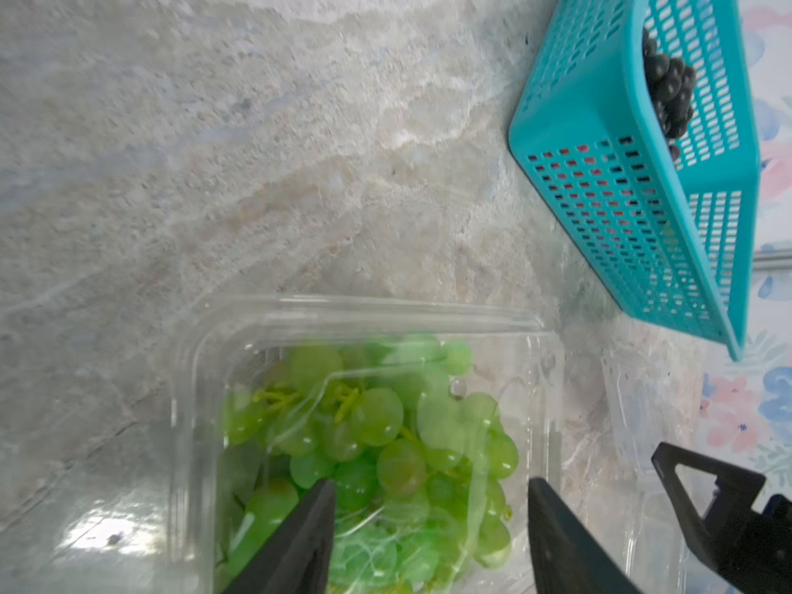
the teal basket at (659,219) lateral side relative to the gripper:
right
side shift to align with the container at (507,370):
right: 5.8 cm
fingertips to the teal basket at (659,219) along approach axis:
16.7 cm
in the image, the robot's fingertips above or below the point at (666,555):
above
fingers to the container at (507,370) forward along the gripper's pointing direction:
14.8 cm
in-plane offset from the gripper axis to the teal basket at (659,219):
right: 15.7 cm and up: 3.3 cm
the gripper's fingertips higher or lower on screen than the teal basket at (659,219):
lower
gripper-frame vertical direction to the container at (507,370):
down
